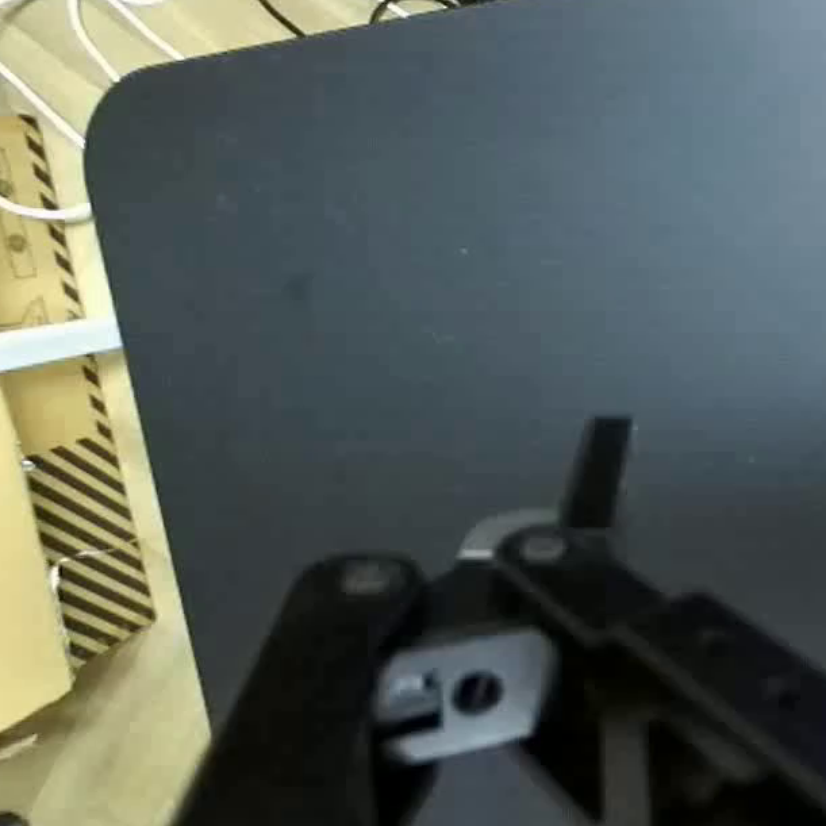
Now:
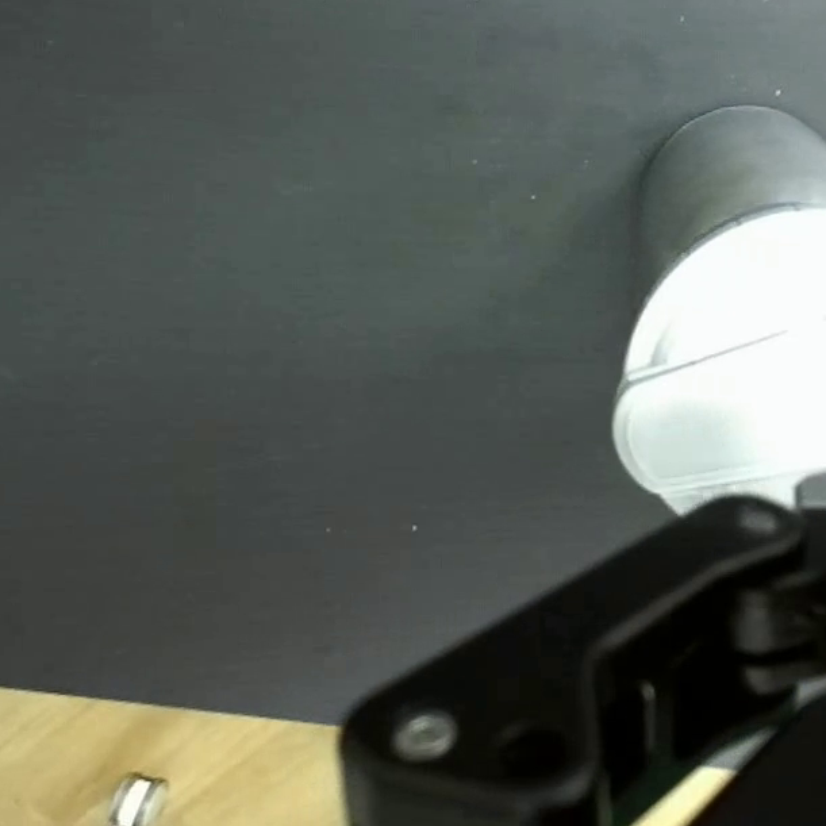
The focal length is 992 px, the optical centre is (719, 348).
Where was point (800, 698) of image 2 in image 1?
on the gripper
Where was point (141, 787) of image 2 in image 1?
out of view
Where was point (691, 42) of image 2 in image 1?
out of view
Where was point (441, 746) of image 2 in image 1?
on the gripper
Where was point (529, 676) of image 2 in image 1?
on the gripper
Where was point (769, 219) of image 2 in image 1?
out of view
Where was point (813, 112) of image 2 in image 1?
out of view
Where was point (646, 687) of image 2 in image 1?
on the gripper
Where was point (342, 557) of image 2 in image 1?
out of view
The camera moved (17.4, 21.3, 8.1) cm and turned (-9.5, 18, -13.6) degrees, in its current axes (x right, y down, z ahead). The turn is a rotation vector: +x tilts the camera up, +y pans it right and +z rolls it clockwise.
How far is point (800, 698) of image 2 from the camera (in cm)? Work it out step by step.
In image 1: it moves with the camera, so can't triangulate
Depth: about 12.5 cm
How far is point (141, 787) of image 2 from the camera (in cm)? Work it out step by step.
In image 1: out of view, so can't triangulate
Depth: about 143.7 cm
